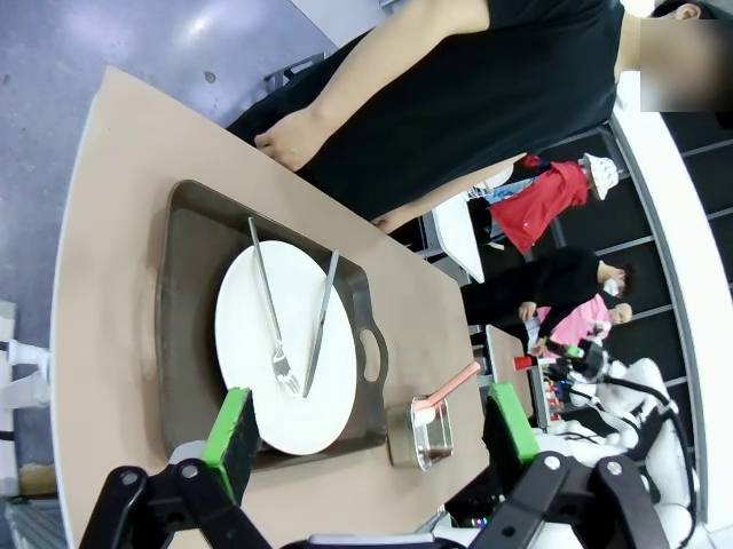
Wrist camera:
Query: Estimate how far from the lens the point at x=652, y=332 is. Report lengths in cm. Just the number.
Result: 350.1
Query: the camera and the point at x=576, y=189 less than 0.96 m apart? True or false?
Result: false
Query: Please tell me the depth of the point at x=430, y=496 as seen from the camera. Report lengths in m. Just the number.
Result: 0.736
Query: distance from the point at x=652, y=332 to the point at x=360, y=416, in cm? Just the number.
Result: 412.8
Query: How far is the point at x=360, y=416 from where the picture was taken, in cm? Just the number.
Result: 59.3
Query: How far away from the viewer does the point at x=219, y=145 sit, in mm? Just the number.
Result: 482
